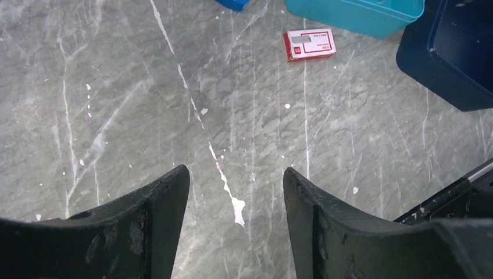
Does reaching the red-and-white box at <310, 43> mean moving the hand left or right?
Right.
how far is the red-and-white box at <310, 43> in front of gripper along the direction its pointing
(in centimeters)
23.4cm.
